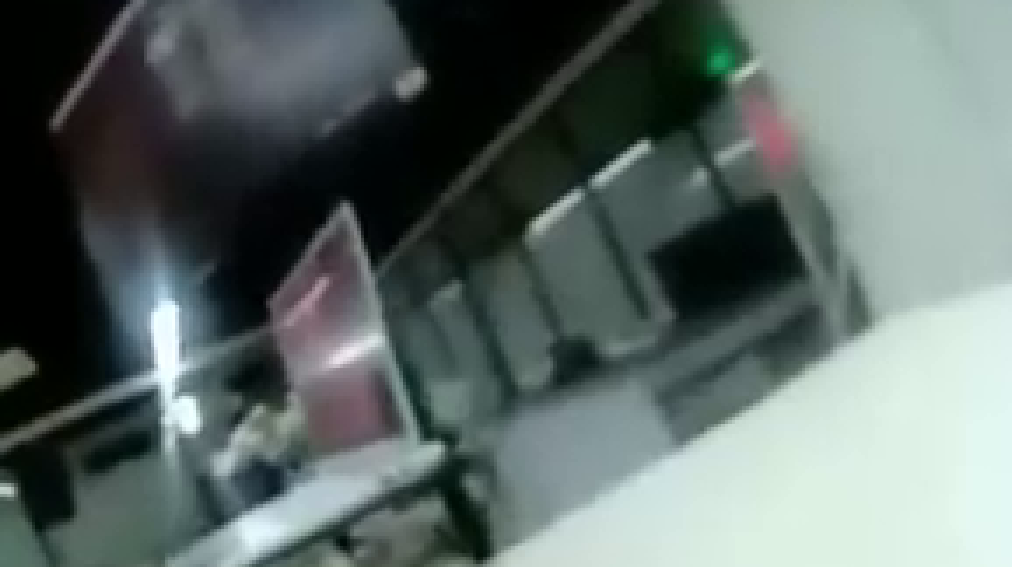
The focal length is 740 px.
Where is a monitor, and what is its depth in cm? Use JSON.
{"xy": [330, 330], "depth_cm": 76.8}
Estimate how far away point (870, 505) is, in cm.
44.9
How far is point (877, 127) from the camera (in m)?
2.342
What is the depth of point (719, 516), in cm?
58.5
